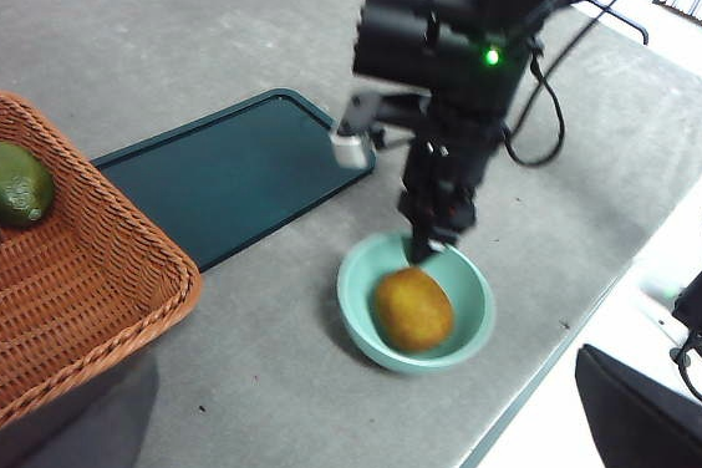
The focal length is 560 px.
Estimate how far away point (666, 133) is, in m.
0.78
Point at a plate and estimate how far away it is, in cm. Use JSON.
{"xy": [229, 171], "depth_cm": 56.0}
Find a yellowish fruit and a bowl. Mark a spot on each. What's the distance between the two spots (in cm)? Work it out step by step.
Yellowish fruit: pixel (411, 306), depth ≈ 44.0 cm
Bowl: pixel (472, 325), depth ≈ 44.4 cm
Offset across the image ≈ 5.0 cm
Depth offset = 44.4 - 44.0 = 0.4 cm
Total distance = √(offset across the image² + depth offset²) = √(5.0² + 0.4²) = 5.0 cm
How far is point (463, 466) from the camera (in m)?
0.41
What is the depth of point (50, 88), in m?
0.59
